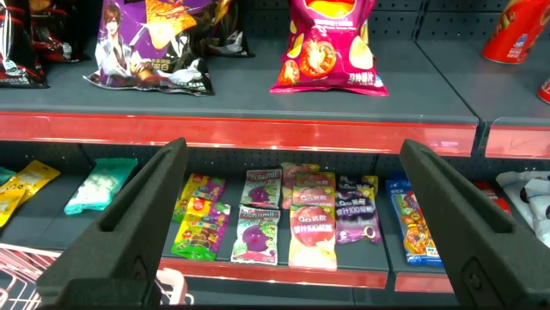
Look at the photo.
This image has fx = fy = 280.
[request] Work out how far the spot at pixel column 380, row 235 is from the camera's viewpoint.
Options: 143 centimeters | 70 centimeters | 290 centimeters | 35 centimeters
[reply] 70 centimeters
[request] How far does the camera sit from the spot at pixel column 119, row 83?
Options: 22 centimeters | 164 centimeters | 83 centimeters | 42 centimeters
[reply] 42 centimeters
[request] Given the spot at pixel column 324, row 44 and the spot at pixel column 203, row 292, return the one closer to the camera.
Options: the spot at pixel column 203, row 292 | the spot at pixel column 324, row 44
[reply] the spot at pixel column 324, row 44
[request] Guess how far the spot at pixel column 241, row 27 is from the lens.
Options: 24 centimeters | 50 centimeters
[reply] 50 centimeters
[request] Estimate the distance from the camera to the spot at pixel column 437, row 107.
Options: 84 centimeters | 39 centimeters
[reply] 39 centimeters
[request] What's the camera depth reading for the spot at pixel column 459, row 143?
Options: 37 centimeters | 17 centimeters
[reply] 37 centimeters
